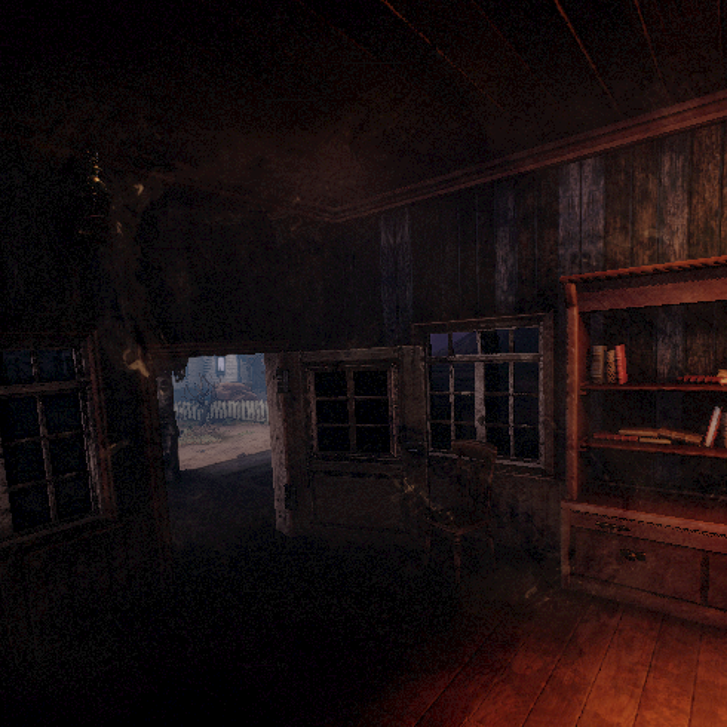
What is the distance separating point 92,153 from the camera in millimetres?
3844

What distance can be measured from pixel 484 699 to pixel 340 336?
4404 mm

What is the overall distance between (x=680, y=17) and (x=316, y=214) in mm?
3809

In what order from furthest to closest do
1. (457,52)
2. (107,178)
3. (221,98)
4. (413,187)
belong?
(413,187)
(107,178)
(221,98)
(457,52)

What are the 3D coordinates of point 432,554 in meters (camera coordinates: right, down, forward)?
(0.71, 2.01, 4.87)

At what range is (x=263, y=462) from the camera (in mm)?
9369

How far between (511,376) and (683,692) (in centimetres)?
289

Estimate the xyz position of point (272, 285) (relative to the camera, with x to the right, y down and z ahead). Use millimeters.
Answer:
(-1043, -857, 5393)

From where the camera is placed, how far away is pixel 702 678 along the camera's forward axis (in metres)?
2.95

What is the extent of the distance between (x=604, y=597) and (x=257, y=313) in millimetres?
4251

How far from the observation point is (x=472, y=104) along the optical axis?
3772 millimetres

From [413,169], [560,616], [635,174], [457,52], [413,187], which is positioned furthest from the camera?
[413,187]

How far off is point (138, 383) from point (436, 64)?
10.9 ft

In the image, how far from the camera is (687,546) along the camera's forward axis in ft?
11.8

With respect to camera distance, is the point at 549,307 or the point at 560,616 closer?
the point at 560,616

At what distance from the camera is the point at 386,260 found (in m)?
5.83

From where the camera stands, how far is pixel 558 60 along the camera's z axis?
129 inches

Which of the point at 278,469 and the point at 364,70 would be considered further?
the point at 278,469

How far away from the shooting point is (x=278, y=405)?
5.46 m

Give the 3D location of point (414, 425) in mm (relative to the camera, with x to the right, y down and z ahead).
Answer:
(515, 651, 4901)

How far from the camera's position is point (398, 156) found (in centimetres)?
465

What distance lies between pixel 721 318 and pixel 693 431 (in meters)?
0.93

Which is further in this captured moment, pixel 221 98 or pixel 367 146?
pixel 367 146
